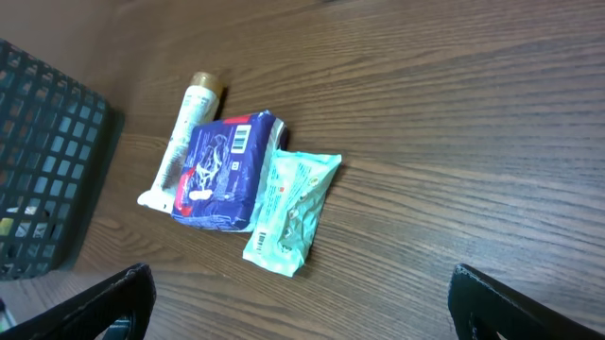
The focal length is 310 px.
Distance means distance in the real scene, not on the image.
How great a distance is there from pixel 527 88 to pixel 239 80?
0.353 m

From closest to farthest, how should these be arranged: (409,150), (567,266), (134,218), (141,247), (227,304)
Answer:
(567,266) < (409,150) < (227,304) < (141,247) < (134,218)

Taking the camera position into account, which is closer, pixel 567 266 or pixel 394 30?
pixel 567 266

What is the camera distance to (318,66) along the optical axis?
1.249ft

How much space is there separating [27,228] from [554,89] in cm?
71.1

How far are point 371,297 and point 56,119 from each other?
577mm

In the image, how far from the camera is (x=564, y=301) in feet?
0.652

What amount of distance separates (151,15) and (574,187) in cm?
84.1

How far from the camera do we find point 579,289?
197 mm

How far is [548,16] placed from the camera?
25.5cm

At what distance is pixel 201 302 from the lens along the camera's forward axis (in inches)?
14.47

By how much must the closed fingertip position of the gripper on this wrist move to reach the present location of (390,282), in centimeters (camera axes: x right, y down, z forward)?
(7.8, 6.3, 16.5)

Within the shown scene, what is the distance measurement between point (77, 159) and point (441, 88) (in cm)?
60.2

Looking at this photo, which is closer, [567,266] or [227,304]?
[567,266]

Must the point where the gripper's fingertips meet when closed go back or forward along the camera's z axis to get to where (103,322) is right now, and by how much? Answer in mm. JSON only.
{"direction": "back", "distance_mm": 23}

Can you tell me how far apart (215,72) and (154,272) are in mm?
321

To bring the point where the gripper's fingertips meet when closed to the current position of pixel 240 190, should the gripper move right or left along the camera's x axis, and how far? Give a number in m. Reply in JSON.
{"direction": "left", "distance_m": 0.059}

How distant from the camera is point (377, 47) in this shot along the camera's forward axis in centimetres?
34.0

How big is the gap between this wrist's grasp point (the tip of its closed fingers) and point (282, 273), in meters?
0.209

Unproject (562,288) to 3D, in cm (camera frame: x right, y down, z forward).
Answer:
(17.4, 8.0, 20.1)

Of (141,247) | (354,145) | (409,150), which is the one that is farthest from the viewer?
(141,247)

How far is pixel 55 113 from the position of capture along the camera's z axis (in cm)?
51.9

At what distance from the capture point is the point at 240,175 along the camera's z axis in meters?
0.314

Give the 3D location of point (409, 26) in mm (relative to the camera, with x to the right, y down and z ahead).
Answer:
(118, -151, 326)

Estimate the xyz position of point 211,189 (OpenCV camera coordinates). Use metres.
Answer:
(-0.096, 0.023, 0.335)

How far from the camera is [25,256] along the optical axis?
1.637ft
